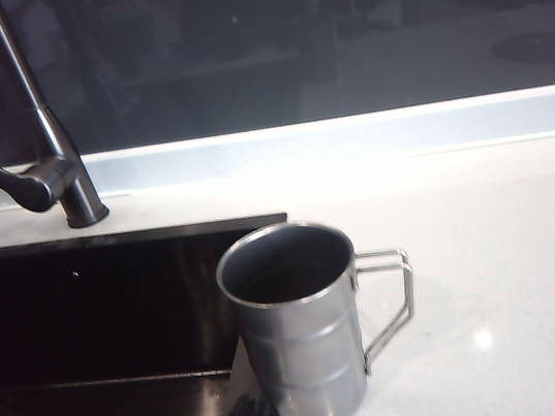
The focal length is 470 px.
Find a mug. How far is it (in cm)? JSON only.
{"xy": [298, 322], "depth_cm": 23.1}
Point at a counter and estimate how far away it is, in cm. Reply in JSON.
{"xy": [505, 296], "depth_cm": 34.9}
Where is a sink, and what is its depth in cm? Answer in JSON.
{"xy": [91, 296], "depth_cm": 53.1}
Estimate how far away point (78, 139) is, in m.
0.597
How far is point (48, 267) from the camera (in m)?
0.513
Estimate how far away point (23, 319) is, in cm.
55.1
